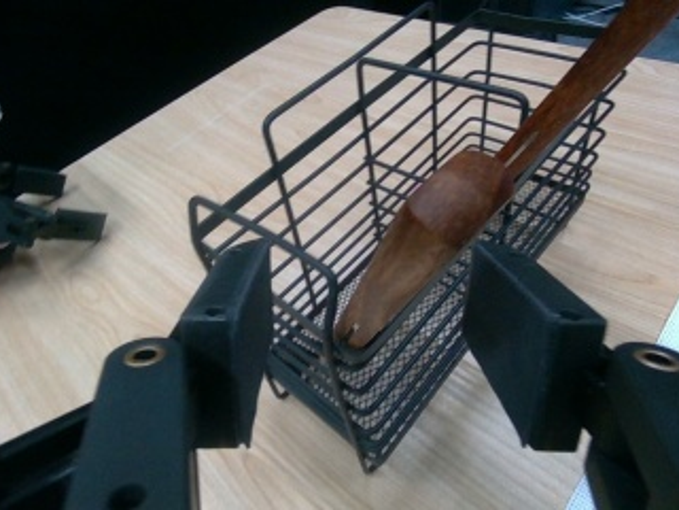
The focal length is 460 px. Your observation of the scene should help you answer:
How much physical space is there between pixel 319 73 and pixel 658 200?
0.351 m

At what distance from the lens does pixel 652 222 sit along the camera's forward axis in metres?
0.301

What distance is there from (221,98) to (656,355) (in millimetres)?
512

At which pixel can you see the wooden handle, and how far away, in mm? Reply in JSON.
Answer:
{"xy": [427, 241], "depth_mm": 66}

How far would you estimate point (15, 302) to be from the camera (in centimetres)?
34.1

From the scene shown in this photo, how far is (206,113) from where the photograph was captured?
1.617 feet

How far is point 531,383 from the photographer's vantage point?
7.7 centimetres

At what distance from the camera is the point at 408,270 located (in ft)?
0.249

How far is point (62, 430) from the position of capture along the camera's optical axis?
0.062 m

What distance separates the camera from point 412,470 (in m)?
0.223

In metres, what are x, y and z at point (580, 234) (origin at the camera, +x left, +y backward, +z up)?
(-0.156, -0.304, 0.013)

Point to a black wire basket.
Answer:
[385, 137]

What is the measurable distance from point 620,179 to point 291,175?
9.78 inches

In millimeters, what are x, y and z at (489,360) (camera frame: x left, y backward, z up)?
(-30, -93, -21)

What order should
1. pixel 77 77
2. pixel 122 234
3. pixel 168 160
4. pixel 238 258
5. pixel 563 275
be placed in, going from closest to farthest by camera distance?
pixel 238 258 < pixel 563 275 < pixel 122 234 < pixel 168 160 < pixel 77 77

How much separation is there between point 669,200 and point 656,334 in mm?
111

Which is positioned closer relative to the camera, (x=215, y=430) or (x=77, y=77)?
(x=215, y=430)

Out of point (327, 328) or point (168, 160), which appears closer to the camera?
point (327, 328)

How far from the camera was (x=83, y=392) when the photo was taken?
28.0 centimetres
